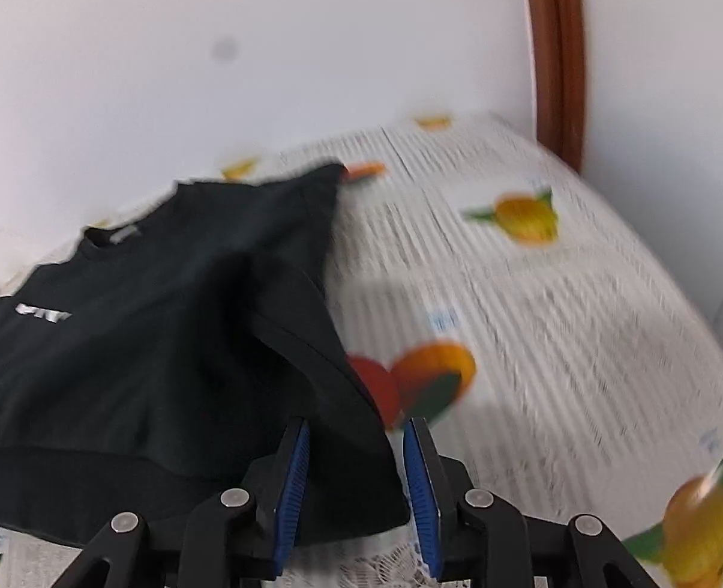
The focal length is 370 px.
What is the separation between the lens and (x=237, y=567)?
0.180 ft

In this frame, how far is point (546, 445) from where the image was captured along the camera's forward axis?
14.6cm

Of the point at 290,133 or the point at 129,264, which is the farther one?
the point at 290,133

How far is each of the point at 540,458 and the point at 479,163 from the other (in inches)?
11.14

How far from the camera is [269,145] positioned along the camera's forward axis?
0.459 m

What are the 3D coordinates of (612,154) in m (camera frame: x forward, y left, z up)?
(0.368, -0.315, 0.187)

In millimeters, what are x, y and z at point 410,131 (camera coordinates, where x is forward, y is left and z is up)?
(423, -59, 200)

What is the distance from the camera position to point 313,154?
0.427 meters

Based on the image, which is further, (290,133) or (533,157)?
(290,133)

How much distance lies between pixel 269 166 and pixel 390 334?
0.313m

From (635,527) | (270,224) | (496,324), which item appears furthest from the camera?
(270,224)

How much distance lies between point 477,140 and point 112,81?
1.524ft

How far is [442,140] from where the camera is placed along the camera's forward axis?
1.278ft

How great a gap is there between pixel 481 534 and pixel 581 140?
529mm

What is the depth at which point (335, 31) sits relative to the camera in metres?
0.369

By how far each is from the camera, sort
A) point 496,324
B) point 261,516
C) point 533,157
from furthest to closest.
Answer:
point 533,157
point 496,324
point 261,516

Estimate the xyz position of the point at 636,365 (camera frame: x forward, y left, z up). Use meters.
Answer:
(0.162, -0.154, -0.035)

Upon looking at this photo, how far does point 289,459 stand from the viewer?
0.088 m

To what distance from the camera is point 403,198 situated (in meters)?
0.312

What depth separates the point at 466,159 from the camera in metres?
0.348

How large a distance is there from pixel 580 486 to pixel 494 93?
48.7 centimetres

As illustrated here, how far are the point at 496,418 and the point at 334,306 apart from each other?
12.1 centimetres

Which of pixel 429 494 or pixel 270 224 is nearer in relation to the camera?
pixel 429 494
